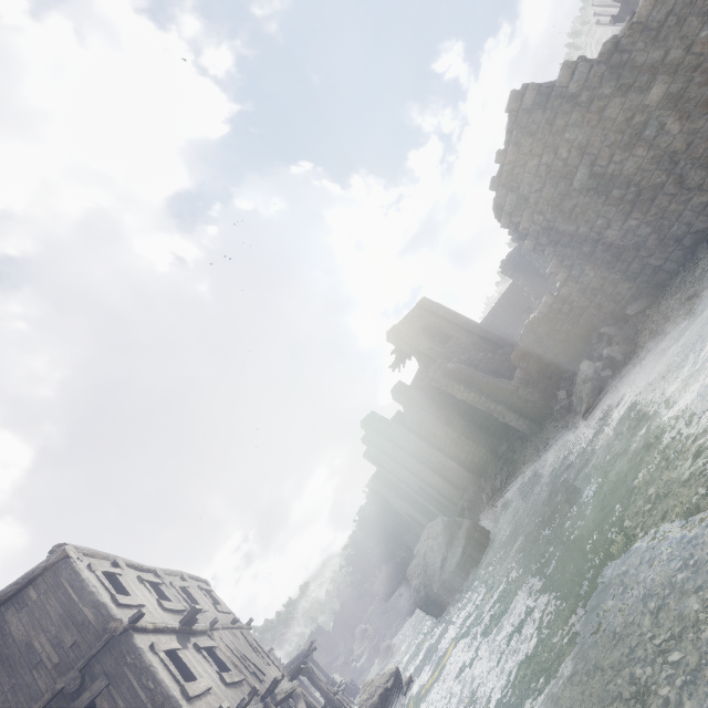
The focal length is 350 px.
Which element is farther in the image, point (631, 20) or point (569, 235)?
point (569, 235)

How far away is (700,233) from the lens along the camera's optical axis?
11.0 metres

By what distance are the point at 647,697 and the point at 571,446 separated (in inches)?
441

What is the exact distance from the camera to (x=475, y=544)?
21672mm

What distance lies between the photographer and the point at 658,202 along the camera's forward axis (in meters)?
11.2

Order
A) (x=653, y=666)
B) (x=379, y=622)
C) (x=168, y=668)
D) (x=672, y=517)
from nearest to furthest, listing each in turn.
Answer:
(x=653, y=666)
(x=672, y=517)
(x=168, y=668)
(x=379, y=622)

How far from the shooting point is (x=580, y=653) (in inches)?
271

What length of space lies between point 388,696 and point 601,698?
1584cm

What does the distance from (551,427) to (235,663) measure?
55.6ft

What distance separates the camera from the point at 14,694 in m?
7.12

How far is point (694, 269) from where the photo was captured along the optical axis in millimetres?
10875

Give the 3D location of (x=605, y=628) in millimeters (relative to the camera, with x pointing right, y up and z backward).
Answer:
(4682, -5114, -6586)

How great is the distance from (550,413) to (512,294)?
17621 millimetres

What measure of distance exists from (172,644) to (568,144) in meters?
18.5

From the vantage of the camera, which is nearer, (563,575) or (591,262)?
(563,575)

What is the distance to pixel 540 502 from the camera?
1553cm

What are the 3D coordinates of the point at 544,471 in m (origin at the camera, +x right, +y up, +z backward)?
(8.98, -5.54, -16.66)

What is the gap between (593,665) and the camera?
6.29m

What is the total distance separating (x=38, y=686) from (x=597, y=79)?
20322 millimetres

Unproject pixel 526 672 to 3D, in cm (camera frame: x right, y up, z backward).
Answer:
(412, -761, -847)

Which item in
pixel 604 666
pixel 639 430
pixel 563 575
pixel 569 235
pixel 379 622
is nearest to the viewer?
pixel 604 666

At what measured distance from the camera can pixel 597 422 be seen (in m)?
13.1
